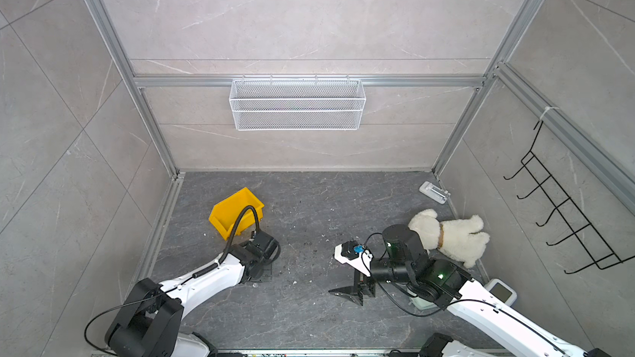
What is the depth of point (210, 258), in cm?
96.3
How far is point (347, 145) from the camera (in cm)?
116.9
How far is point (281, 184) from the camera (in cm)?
119.2
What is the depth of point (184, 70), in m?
0.922
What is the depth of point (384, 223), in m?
1.062
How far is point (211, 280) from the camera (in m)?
0.532
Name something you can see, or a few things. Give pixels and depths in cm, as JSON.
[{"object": "white wire mesh basket", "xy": [271, 107], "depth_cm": 102.9}, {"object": "white plush dog toy", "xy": [459, 239], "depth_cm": 91.3}]
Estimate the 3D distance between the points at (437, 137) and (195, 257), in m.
1.060
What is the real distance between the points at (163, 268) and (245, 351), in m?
0.392
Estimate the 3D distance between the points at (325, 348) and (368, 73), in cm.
87.8
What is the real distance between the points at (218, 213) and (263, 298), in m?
0.350
